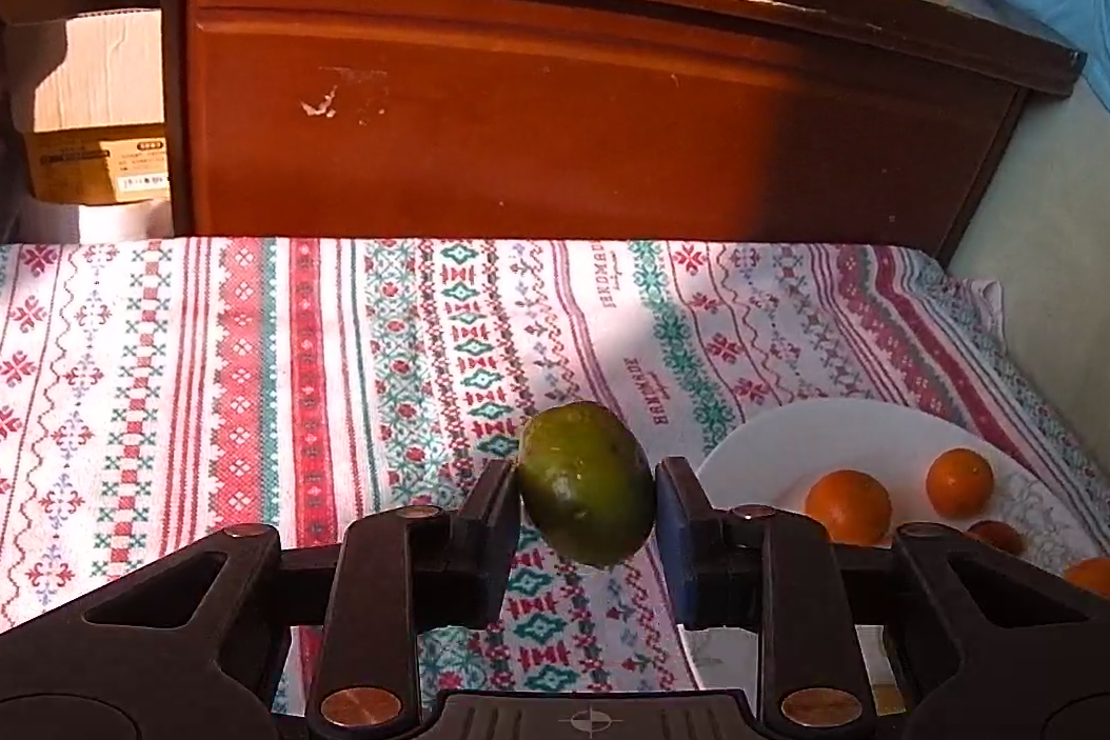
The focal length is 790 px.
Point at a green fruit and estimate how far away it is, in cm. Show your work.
Location: (589, 491)
Edges: (556, 408), (617, 563)
Apparent size = √((617 - 556)² + (563 - 408)²) = 167 px
Actual size ≈ 3.2 cm
Depth = focal length × actual size / apparent size = 790 × 3.2 / 167 = 15.1 cm
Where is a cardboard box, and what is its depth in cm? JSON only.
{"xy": [85, 67], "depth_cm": 38.9}
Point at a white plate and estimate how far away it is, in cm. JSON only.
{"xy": [770, 457], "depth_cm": 30.2}
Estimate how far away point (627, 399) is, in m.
0.32
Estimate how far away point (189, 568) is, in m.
0.08
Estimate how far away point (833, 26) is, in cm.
33.3
